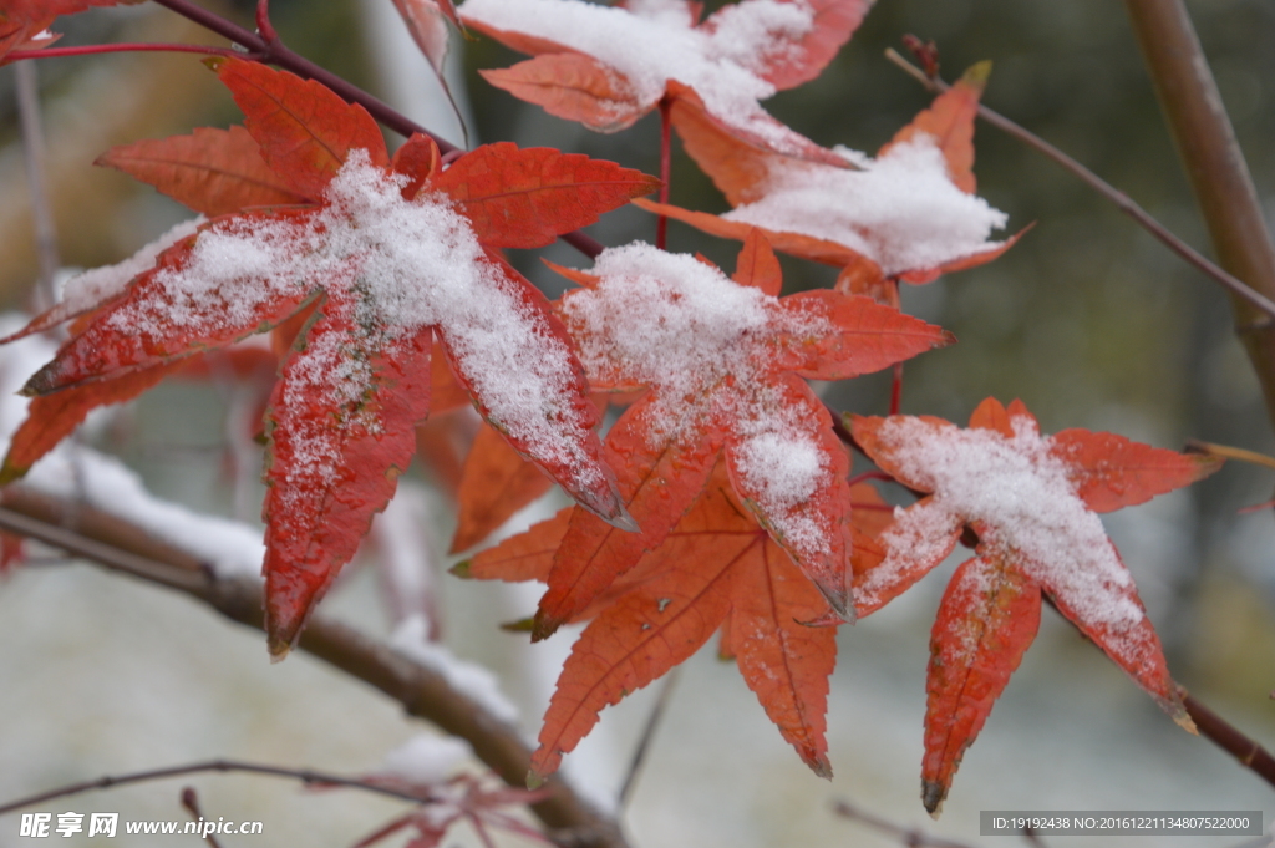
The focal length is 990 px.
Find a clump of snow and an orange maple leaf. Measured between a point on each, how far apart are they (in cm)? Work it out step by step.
Clump of snow: pixel (382, 304), depth ≈ 10.0 cm
Orange maple leaf: pixel (367, 315), depth ≈ 10.0 cm
Gap in the image plane ≈ 0.2 cm
Depth gap = 10.0 - 10.0 = 0.0 cm
Total distance = sqrt(gap in the image plane^2 + depth gap^2) = sqrt(0.2^2 + 0.0^2) = 0.2 cm
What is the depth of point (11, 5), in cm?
9.9
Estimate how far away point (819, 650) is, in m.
0.113
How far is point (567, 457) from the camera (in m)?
0.094
